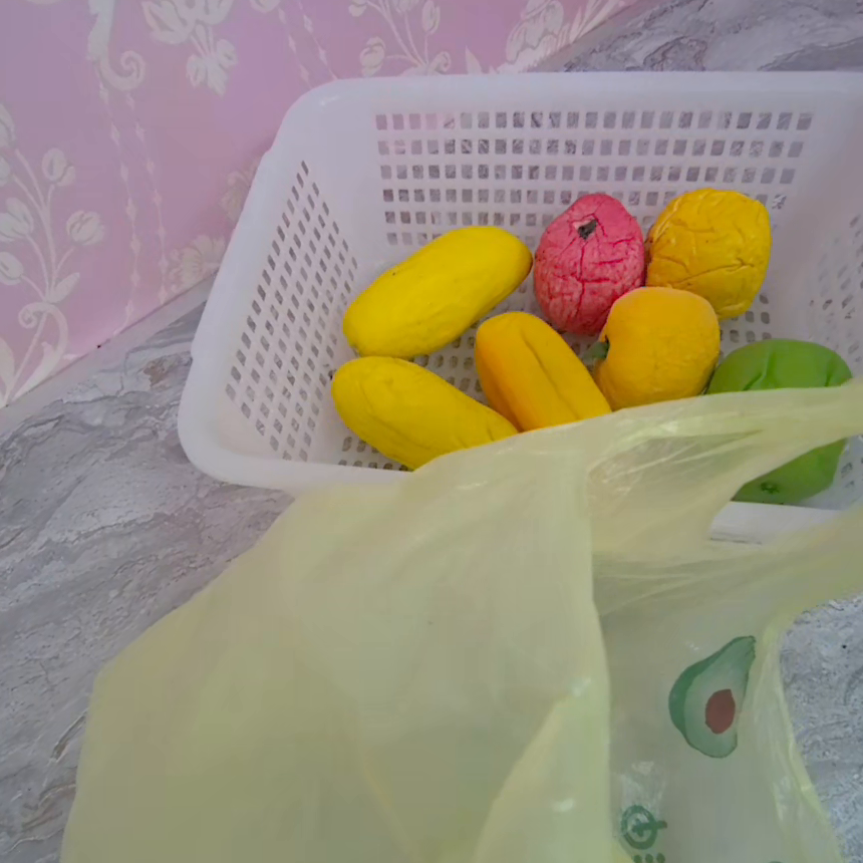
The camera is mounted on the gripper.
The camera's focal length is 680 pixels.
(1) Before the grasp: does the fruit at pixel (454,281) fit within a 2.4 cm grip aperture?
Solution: no
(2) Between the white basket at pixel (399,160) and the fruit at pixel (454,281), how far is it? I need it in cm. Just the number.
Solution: 8.1
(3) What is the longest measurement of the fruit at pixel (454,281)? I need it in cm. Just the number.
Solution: 11.8
